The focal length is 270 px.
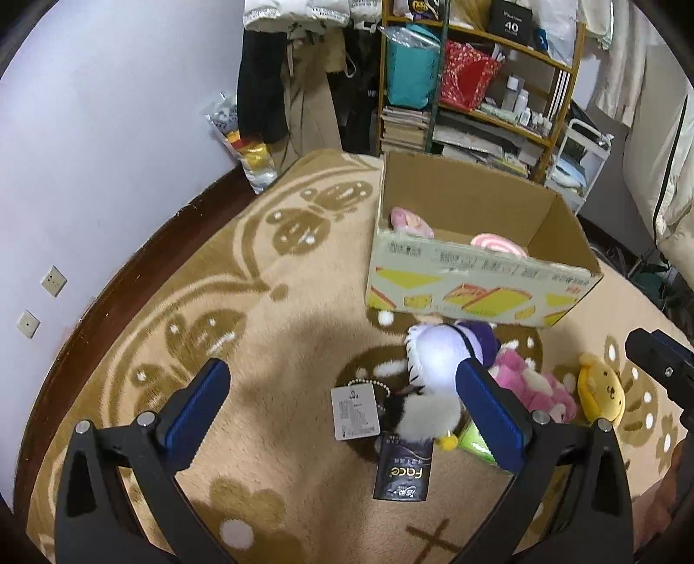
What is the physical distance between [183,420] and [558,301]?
0.32 metres

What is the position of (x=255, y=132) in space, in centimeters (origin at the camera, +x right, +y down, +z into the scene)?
(-33.1, -56.9, 85.8)

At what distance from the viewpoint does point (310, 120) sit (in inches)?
35.91

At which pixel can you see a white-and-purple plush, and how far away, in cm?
[438,360], 21.2 cm

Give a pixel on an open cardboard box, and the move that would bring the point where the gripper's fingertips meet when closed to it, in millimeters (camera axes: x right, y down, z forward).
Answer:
(477, 295), offset (127, -23, 102)

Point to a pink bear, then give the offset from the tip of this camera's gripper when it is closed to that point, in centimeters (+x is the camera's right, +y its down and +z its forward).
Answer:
(528, 385), offset (17.4, 6.2, 6.3)

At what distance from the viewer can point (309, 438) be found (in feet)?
0.70

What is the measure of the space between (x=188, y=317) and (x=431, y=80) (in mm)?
971

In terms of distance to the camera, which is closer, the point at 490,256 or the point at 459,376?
the point at 459,376

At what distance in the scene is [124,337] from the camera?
273 mm

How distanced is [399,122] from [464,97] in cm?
27.6

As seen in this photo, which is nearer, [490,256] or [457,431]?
[490,256]

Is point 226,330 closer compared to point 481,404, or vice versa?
point 481,404

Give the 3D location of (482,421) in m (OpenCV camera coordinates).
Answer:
(0.051, 0.050, 0.078)

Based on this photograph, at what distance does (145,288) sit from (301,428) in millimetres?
1017

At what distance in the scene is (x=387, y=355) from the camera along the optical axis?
257 mm

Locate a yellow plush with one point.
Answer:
(600, 390)

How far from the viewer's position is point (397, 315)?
0.28 meters

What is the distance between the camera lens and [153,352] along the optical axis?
10.17 inches

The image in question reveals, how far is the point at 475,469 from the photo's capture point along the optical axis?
18.8cm

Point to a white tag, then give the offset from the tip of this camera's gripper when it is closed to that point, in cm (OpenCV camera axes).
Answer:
(354, 411), offset (1.0, 8.3, 9.5)

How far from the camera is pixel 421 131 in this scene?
2.848 feet
